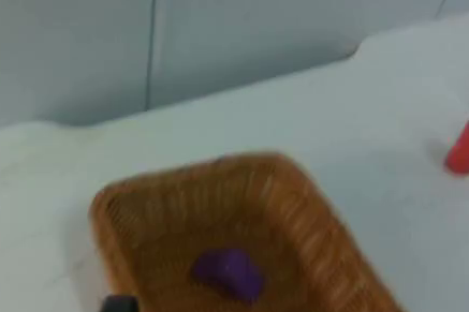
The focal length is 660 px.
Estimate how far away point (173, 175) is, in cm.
58.4
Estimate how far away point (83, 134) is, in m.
0.700
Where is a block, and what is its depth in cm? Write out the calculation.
Location: (230, 272)
Endpoints: (201, 255), (262, 285)
Apparent size = sqrt((262 - 201)^2 + (285 - 255)^2) = 68 px
True size ≈ 5.7 cm
Distance from the camera = focal length * true size / apparent size = 660 * 5.7 / 68 = 55.3 cm
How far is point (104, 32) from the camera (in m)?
0.668
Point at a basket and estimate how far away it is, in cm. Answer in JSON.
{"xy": [118, 211], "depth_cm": 57.1}
